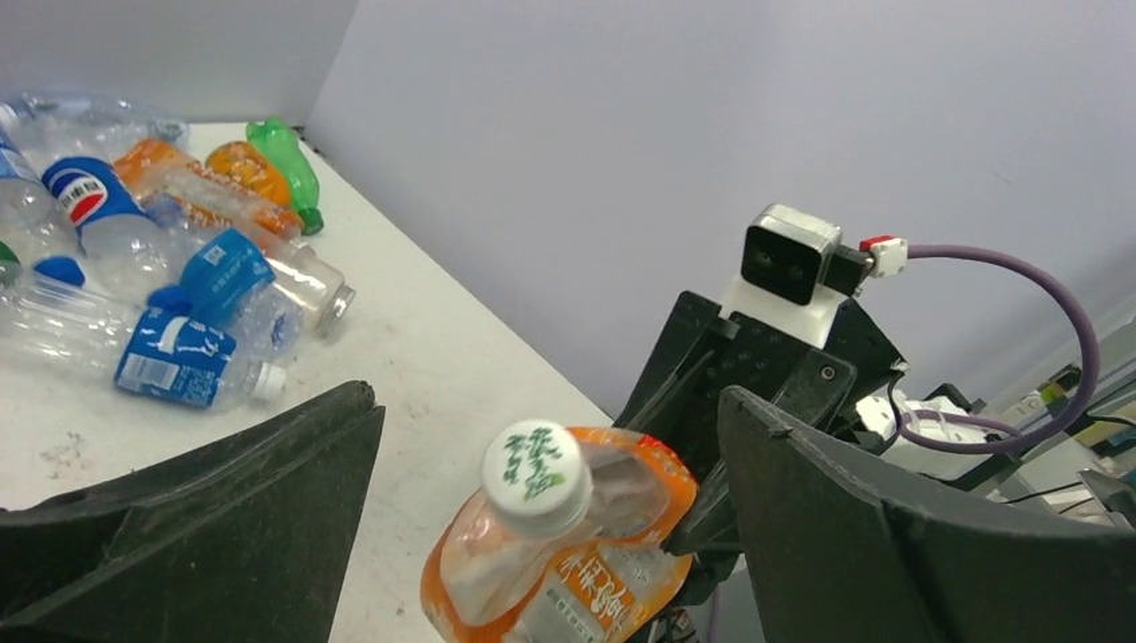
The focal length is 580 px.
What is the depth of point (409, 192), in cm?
90.1
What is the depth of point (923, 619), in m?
0.062
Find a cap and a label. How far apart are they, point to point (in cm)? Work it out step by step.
Cap: at (533, 468), depth ≈ 16.0 cm
Label: at (178, 354), depth ≈ 44.3 cm
Gap in the image plane ≈ 29.0 cm
Depth gap = 44.3 - 16.0 = 28.3 cm
Straight-line distance = √(gap in the image plane² + depth gap²) = √(29.0² + 28.3²) = 40.5 cm
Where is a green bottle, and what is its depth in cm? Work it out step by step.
Position in the image: (269, 134)
Edges: (263, 122), (323, 224)
Size in the image = √((323 - 263)² + (224 - 122)²) = 118 px
True size ≈ 15.1 cm
Depth = focal length · true size / size in the image = 580 · 15.1 / 118 = 74.2 cm
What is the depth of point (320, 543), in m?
0.114
